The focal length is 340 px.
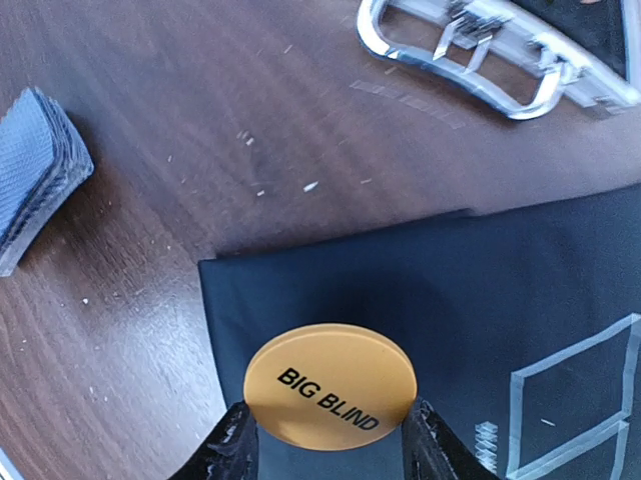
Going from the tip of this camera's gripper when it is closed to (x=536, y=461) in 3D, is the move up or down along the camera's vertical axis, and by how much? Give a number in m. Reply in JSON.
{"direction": "down", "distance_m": 0.067}

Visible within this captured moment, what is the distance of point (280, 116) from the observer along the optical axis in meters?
0.14

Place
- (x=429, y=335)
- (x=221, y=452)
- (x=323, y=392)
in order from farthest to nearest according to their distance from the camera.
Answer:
(x=429, y=335) > (x=323, y=392) > (x=221, y=452)

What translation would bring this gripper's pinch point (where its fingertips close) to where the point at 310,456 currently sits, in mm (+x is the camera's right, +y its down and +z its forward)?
(-8, 40, 35)

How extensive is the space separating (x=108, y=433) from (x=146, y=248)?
0.11 metres

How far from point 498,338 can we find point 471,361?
16 millimetres

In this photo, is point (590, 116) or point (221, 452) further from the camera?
point (590, 116)

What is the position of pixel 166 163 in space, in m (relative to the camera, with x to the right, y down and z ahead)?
(-0.073, -0.034, 0.144)

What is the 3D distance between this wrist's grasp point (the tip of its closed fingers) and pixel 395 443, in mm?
58

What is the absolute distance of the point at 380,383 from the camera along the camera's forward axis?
86 millimetres

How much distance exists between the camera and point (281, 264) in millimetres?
122

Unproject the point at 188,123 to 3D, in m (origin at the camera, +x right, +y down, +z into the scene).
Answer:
(-0.064, -0.054, 0.145)

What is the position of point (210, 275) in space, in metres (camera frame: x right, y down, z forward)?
(-0.043, 0.014, 0.122)

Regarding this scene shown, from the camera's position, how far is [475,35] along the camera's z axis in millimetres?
139

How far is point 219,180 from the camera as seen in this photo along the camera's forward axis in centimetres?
14.3

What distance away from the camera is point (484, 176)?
145 millimetres

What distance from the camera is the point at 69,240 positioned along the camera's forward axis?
0.463ft

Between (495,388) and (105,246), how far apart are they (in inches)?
7.64

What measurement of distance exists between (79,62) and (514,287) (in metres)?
0.26

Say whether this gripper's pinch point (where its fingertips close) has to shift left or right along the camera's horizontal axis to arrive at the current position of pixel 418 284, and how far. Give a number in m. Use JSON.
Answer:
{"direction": "right", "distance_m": 0.034}

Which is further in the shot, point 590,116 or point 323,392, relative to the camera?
point 590,116

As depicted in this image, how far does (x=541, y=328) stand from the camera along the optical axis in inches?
5.14

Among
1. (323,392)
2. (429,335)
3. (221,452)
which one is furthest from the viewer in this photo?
(429,335)

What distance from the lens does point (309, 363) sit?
8.5 cm

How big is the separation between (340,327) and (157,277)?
97mm

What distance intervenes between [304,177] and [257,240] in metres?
0.03

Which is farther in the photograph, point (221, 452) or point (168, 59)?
point (168, 59)
